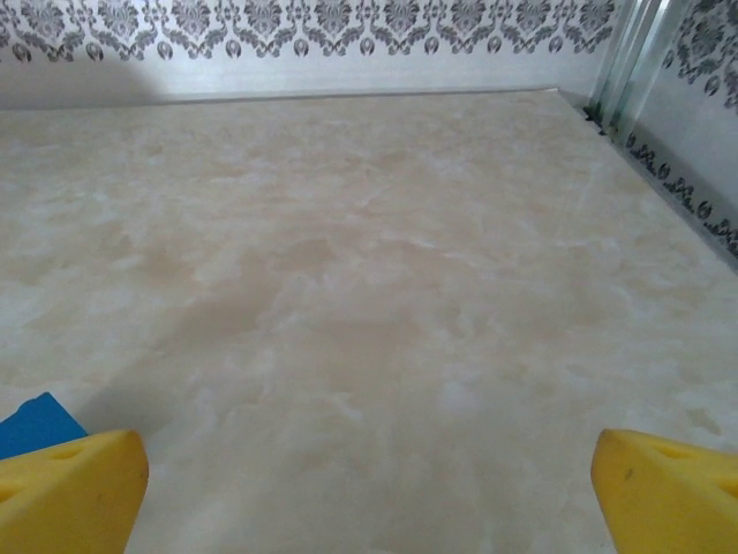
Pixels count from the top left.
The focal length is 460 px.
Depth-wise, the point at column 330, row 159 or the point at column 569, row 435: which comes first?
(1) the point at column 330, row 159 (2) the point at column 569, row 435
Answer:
(2) the point at column 569, row 435
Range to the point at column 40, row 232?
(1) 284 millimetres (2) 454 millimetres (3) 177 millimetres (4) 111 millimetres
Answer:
(1) 284 millimetres
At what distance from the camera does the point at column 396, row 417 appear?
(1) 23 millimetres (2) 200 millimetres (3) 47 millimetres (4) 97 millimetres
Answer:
(2) 200 millimetres
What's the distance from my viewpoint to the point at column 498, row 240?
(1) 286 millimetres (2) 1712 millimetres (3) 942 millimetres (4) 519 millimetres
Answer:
(1) 286 millimetres
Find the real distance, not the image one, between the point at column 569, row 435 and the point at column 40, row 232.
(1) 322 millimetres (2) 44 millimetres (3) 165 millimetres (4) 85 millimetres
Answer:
(1) 322 millimetres
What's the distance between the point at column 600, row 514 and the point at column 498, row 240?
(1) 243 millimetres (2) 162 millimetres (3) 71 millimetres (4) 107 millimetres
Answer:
(2) 162 millimetres
